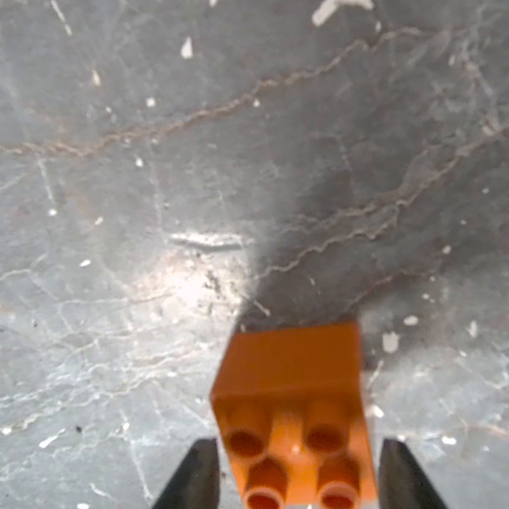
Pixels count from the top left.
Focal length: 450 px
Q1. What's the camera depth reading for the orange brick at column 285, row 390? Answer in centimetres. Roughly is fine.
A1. 9

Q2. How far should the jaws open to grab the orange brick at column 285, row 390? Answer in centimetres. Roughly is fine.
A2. 3

